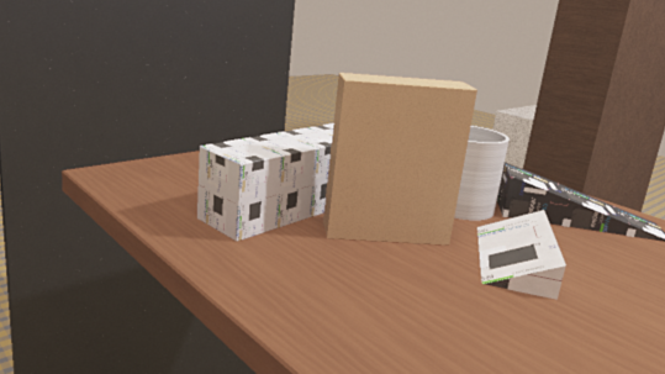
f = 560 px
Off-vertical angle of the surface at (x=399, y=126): 0 deg
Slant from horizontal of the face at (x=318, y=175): 90 deg
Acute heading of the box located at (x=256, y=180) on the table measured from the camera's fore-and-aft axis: 39 deg
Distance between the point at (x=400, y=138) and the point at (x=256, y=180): 15.0 cm
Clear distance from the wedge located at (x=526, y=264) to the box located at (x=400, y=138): 3.1 cm
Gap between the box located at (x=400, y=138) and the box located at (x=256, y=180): 1.6 cm
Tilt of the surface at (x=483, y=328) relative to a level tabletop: 0 deg
